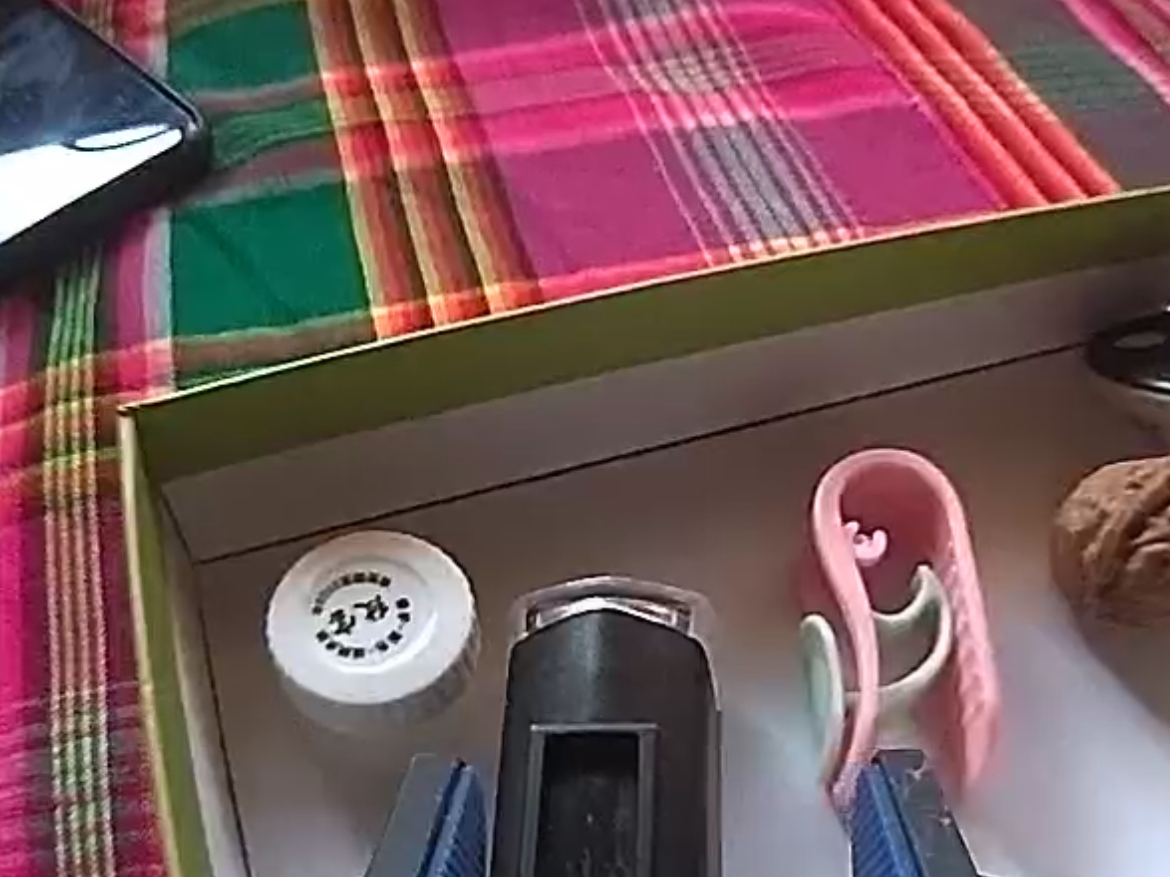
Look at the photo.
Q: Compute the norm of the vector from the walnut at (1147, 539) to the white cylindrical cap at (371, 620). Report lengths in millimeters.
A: About 104 millimeters
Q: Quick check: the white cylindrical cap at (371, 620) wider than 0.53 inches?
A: Yes
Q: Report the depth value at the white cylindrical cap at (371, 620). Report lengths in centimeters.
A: About 15.1 centimeters
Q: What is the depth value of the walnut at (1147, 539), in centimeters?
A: About 16.2 centimeters
